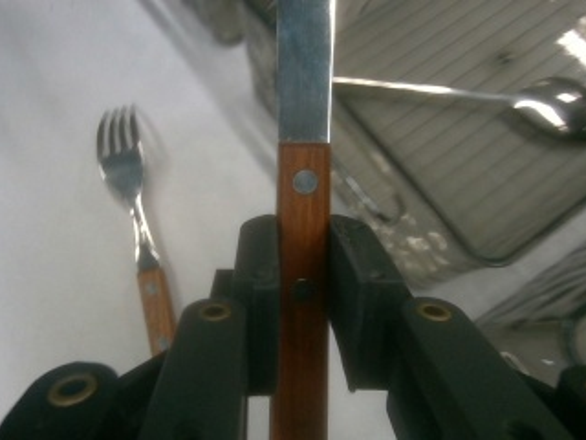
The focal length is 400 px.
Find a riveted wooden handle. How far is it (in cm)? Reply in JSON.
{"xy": [152, 281], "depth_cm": 19.9}
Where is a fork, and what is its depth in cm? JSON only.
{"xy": [119, 154], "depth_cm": 21.4}
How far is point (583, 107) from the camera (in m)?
0.218
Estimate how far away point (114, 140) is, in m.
0.219
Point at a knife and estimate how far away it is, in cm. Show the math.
Pixel: (306, 22)
Opposite edges: (280, 219), (329, 220)
Span in pixels = √((329 − 280)² + (220 − 219)²) = 49 px
True span ≈ 1.0 cm
Depth = focal length × true span ÷ span in pixels = 400 × 1.0 ÷ 49 = 8.2 cm
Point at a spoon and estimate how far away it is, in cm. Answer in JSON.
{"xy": [559, 107], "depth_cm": 21.9}
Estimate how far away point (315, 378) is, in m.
0.090
